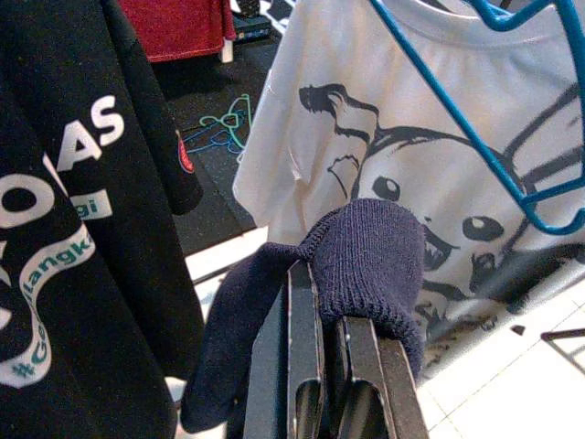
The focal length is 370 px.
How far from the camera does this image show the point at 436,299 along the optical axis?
0.421 metres

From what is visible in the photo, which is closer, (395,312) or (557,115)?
(395,312)

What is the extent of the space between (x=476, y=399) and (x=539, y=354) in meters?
0.255

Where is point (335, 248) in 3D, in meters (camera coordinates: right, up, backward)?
(0.011, -0.008, -0.093)

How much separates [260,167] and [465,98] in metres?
0.274

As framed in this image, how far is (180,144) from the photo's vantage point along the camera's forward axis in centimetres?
37.3

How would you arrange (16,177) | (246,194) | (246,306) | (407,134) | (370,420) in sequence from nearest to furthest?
1. (370,420)
2. (246,306)
3. (16,177)
4. (407,134)
5. (246,194)

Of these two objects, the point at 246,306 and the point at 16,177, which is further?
the point at 16,177

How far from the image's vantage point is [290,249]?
110mm

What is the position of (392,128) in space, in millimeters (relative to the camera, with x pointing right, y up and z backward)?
(94, 82, -345)

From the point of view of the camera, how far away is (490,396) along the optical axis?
0.911 meters

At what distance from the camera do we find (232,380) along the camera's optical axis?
0.123 metres

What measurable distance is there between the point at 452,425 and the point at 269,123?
2.705 feet

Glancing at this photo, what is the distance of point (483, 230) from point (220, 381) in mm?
309

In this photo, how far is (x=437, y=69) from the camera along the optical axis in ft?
0.944

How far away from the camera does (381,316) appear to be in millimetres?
72

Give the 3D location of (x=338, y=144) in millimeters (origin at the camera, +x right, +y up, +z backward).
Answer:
(51, 78, -403)

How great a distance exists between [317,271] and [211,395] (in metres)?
0.071

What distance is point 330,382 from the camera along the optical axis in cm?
6.9

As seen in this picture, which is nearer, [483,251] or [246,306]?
[246,306]

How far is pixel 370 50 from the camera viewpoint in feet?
1.057

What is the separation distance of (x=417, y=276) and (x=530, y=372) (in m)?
1.123

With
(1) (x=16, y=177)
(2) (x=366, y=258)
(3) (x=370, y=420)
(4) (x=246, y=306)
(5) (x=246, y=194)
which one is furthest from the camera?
(5) (x=246, y=194)
